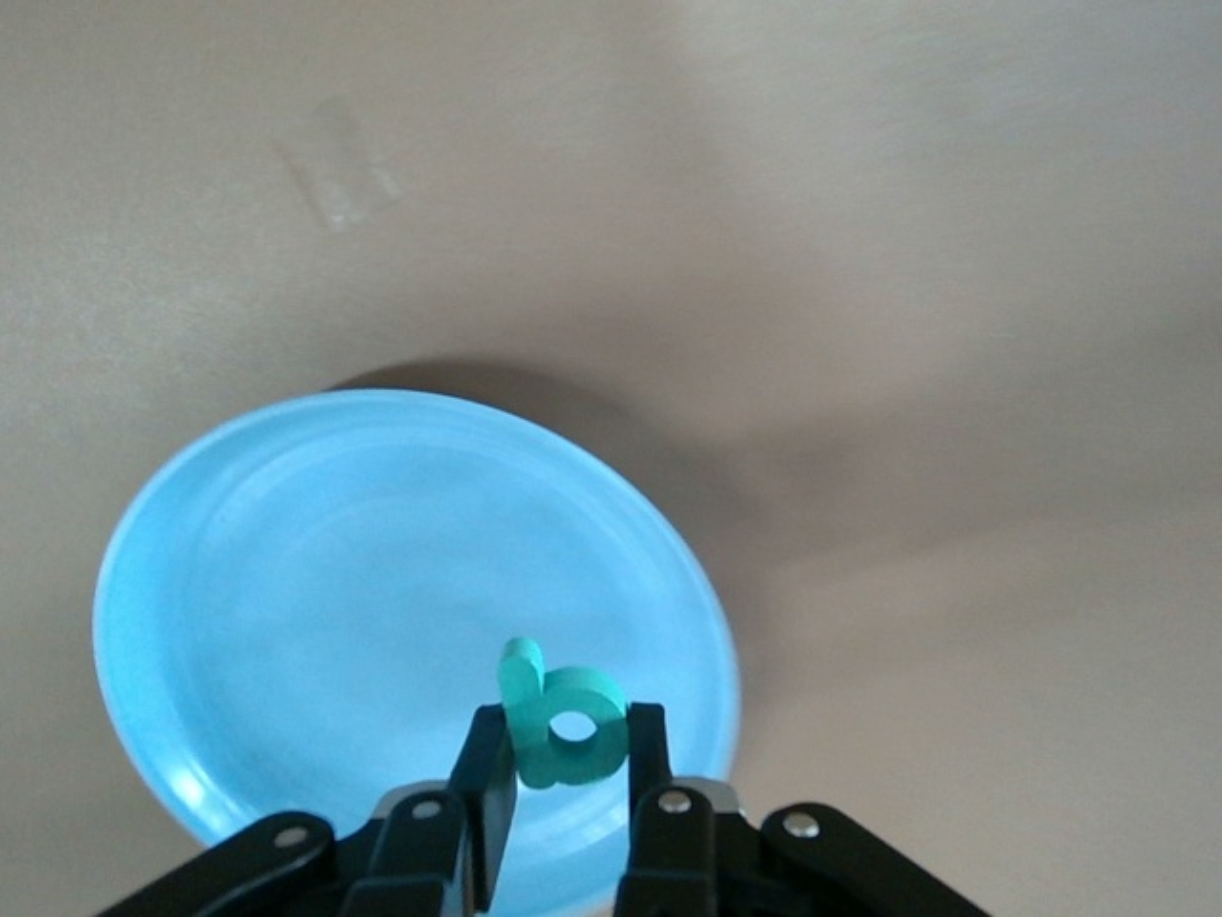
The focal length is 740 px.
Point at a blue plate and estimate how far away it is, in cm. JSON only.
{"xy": [319, 581], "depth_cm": 23.5}
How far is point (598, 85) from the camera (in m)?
0.188
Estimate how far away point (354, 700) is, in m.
0.250
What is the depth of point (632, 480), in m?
0.223
